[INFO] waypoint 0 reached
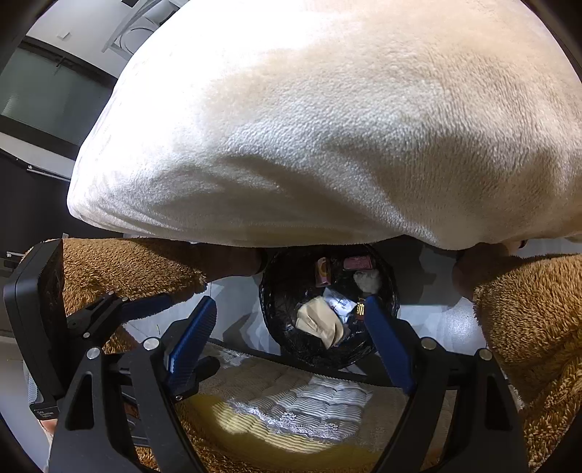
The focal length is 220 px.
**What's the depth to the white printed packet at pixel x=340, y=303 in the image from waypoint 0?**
44.7 cm

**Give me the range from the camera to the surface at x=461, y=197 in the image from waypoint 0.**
7.9 cm

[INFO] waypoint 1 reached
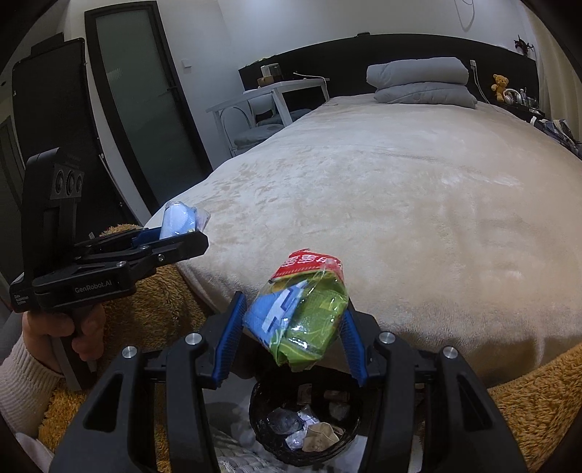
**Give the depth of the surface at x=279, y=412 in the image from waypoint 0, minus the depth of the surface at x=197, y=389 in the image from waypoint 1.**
18.1 cm

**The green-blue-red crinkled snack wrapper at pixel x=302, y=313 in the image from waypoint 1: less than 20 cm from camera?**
Yes

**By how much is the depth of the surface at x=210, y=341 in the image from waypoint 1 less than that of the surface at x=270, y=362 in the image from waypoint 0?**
31.3 cm

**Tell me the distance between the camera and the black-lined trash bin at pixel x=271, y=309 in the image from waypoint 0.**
41.3 cm

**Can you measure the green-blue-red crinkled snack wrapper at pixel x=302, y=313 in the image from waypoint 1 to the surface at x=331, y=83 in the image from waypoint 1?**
213.2 cm

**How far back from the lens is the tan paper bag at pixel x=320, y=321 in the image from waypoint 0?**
44.0 cm

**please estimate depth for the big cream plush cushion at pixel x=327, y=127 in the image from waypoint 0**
6.6 cm

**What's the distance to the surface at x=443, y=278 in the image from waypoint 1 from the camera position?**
17.5 cm

